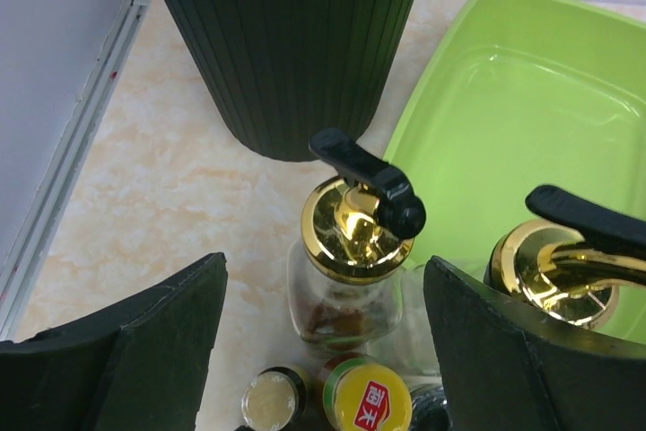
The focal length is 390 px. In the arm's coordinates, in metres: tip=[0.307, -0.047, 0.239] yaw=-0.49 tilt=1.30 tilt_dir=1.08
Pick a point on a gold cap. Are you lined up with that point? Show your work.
Gold cap: at (355, 251)
Spot straight below the gripper: (321, 265)
Gap right in the image ≈ 0.010 m
Gap up in the image ≈ -0.007 m, after correcting for the viewing angle (in raw pixels, the point is above the landing spot)
Image right, in the arm's axes = (cos(yaw), sin(yaw)) = (cos(-0.49), sin(-0.49)) = (0.882, -0.471)
Image up, in the arm's axes = (-sin(yaw), cos(yaw)) = (0.471, 0.882)
Move = gap right · image right + gap up · image up = 0.010 · (0.882, -0.471) + (-0.007) · (0.471, 0.882) = (0.006, -0.011) m
Target = tip + move = (0.307, -0.047) + (0.006, -0.011) = (0.313, -0.058) m
Length of the move = √(0.006² + (-0.011)²) = 0.013 m
Lined up (within 0.02 m)? 0.013 < 0.02, so yes
